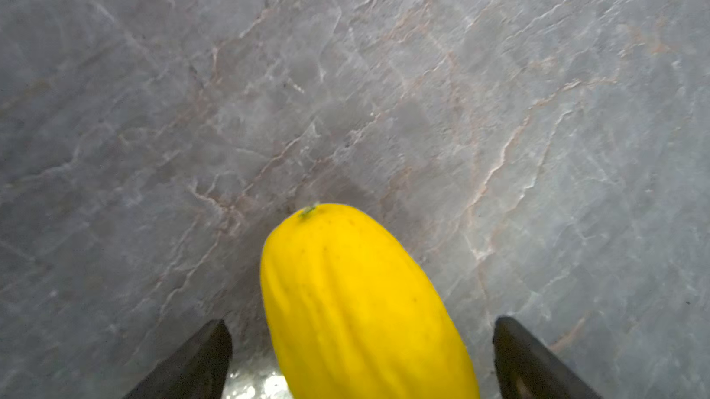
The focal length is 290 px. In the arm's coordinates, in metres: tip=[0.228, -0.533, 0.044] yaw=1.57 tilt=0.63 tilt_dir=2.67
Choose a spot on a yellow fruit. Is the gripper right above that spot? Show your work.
Yellow fruit: pixel (370, 356)
Where the gripper would land: (349, 339)
Gap right in the image ≈ -0.003 m
Gap up in the image ≈ 0.007 m, ignoring height (the point only appears below the landing spot because of the viewpoint)
Image right, in the arm's axes = (cos(yaw), sin(yaw)) = (cos(1.57), sin(1.57)) = (0.001, 1.000)
Image up, in the arm's axes = (-sin(yaw), cos(yaw)) = (-1.000, 0.001)
Move = gap right · image right + gap up · image up = -0.003 · (0.001, 1.000) + 0.007 · (-1.000, 0.001) = (-0.007, -0.003) m
Target = tip + move = (0.228, -0.533) + (-0.007, -0.003) = (0.221, -0.536) m
Length of the move = √((-0.007)² + (-0.003)²) = 0.008 m
Lined up (within 0.02 m)? 0.008 < 0.02, so yes
